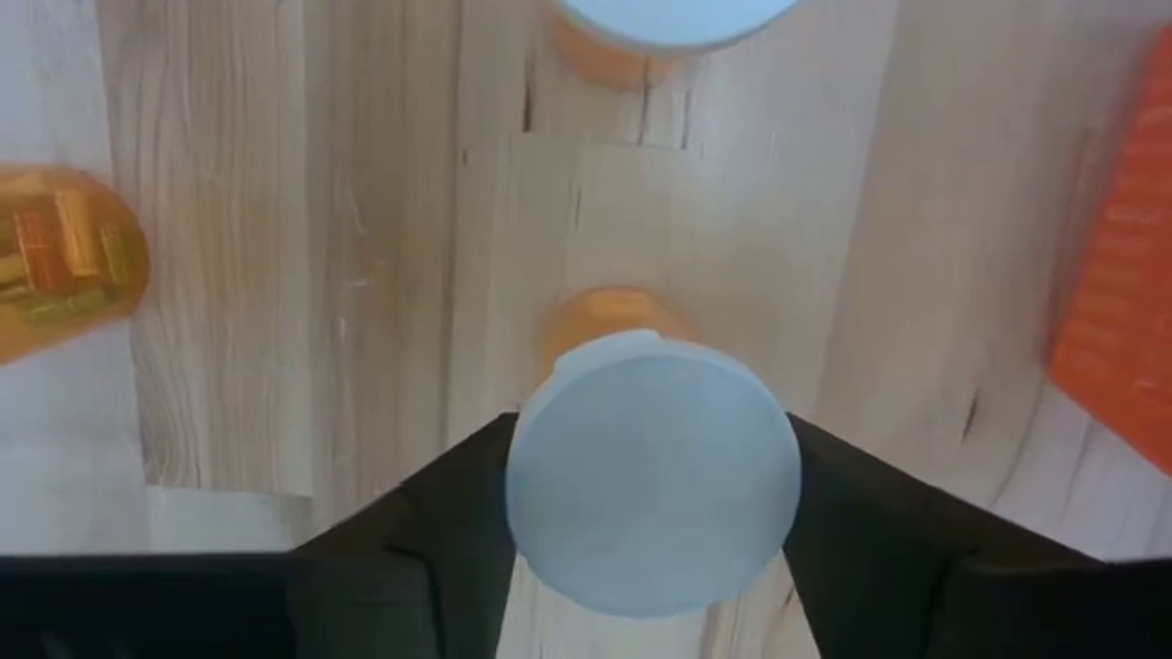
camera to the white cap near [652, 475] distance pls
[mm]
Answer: 81 mm
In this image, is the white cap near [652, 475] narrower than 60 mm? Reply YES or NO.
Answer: YES
